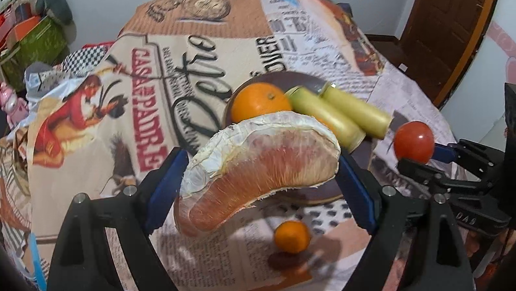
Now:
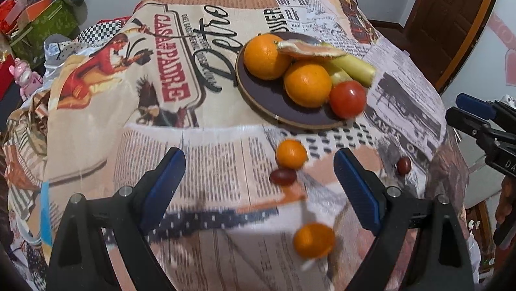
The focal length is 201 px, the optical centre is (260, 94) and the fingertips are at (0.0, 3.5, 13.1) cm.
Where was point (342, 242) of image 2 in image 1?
out of view
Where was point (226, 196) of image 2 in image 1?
[220, 282]
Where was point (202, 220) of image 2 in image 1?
out of view
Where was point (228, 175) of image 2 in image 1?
[220, 260]
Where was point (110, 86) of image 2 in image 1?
[81, 144]
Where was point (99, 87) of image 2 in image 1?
[71, 145]
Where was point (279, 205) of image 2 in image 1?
[278, 289]
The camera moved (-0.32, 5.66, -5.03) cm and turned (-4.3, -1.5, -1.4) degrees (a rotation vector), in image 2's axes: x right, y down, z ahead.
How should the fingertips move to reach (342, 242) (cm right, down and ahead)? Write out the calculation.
Match in image 1: out of view, so can't triangulate
Estimated depth ~ 15.0 cm
Right of the camera ~ 8.3 cm
Down from the camera ~ 15.0 cm
Offset = (right, down, depth) - fingertips = (8.3, 15.0, 15.0) - (0.0, 3.5, 13.1) = (8.3, 11.5, 1.9) cm
Between the fingers? no
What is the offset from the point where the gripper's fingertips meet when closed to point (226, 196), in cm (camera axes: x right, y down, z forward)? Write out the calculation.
Match in image 1: (220, 282)
Lens distortion: too large to triangulate
Estimated depth ~ 18.0 cm
Right of the camera ~ -3.4 cm
Down from the camera ~ 10.2 cm
Offset = (right, down, depth) - fingertips = (-3.4, 10.2, 18.0) - (0.0, 3.5, 13.1) = (-3.4, 6.7, 4.9) cm
Between the fingers? no
